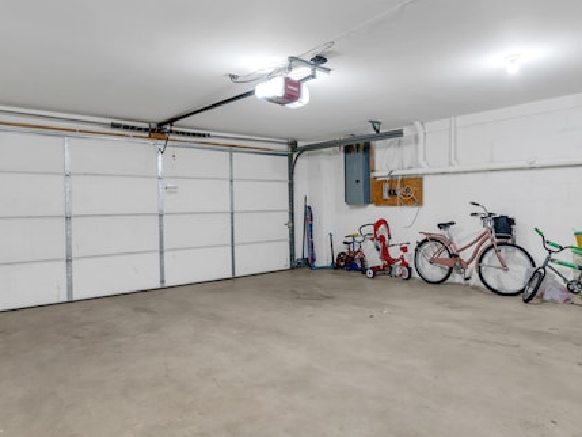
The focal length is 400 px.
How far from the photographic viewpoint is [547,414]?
2214 millimetres

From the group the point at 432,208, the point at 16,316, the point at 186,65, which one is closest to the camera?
the point at 186,65

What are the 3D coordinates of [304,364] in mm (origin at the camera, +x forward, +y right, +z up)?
(3058, 111, -1108)

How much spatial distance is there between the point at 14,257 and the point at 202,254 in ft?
8.37

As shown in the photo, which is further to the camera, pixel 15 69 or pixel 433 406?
pixel 15 69

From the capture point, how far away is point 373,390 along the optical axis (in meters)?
2.59

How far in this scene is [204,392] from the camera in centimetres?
264

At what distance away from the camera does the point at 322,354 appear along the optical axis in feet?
10.6

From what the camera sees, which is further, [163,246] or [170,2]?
[163,246]

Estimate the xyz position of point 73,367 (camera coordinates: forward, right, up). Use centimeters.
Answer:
(318, -167, -114)

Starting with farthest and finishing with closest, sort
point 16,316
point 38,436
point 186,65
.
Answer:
point 16,316 > point 186,65 > point 38,436

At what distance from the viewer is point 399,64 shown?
3573 millimetres

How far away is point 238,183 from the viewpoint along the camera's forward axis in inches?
283

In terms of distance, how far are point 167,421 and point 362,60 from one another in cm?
311

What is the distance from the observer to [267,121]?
6.05 metres

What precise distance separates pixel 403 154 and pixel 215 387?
201 inches

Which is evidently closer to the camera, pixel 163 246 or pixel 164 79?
pixel 164 79

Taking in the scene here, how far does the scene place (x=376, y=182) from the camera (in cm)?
707

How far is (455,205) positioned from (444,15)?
3.80 metres

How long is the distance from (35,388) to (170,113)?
12.3 ft

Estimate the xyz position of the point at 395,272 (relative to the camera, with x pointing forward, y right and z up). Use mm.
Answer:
(6687, 1783, -902)

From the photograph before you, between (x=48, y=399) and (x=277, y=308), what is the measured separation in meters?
2.57

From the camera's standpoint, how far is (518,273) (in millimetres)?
5278
